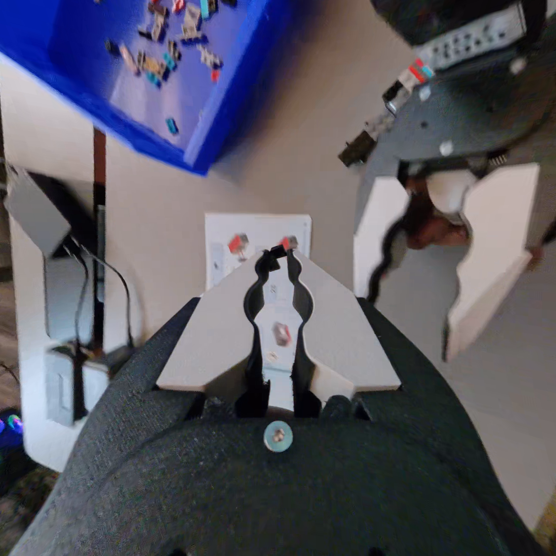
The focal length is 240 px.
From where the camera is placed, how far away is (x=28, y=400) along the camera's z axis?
1.395 feet

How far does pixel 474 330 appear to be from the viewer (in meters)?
0.119

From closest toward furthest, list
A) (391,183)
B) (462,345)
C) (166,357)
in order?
(166,357) < (462,345) < (391,183)

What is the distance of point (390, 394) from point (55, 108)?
0.479 m

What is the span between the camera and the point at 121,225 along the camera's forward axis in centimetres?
31.8

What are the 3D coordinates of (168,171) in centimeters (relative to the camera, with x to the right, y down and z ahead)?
(-13.6, -13.1, 28.9)

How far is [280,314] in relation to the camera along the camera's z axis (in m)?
0.279

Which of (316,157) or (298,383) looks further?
(298,383)

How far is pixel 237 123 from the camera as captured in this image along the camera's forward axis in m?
0.260

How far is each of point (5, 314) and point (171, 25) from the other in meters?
2.283

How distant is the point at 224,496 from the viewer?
43 mm

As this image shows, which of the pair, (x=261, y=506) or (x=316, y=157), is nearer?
(x=261, y=506)

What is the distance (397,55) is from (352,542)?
1.047 ft

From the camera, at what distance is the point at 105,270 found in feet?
1.108

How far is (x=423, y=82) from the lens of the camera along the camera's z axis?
14.4 centimetres

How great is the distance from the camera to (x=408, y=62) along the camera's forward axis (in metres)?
0.215

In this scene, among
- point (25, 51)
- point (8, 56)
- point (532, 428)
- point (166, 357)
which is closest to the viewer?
point (166, 357)

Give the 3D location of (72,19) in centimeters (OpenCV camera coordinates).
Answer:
(-24.6, -30.8, 28.0)

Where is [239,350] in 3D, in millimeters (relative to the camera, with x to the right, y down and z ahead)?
(-12, 22, 74)

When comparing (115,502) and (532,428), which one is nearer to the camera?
(115,502)

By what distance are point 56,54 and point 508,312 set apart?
0.592 meters

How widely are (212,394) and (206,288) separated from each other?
251 millimetres

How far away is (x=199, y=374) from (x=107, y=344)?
0.383m
